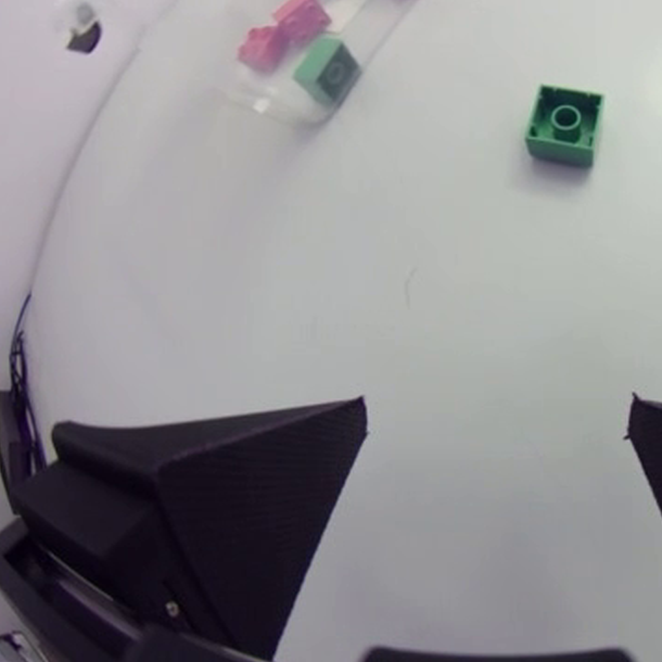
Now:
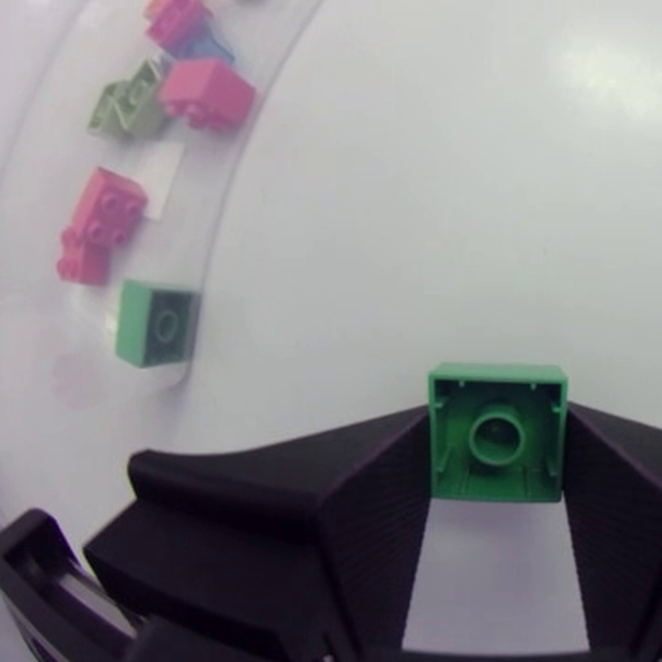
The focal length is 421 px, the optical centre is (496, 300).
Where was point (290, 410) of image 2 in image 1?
[407, 133]
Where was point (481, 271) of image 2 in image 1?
[556, 69]
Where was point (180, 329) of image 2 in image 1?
[342, 81]
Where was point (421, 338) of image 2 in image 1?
[512, 96]
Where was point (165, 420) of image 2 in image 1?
[295, 151]
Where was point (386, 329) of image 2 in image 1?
[491, 90]
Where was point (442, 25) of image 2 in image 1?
out of view
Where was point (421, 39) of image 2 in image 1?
out of view
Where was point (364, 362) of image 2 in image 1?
[471, 106]
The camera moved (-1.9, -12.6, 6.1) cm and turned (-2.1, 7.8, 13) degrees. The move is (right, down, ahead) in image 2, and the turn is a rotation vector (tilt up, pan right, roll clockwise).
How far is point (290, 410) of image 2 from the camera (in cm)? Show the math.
In image 1: (407, 133)
Lens distortion: too large to triangulate
Estimated depth ~ 14.3 cm
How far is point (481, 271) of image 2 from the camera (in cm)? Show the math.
In image 1: (556, 69)
Lens distortion: too large to triangulate
Estimated depth ~ 13.9 cm
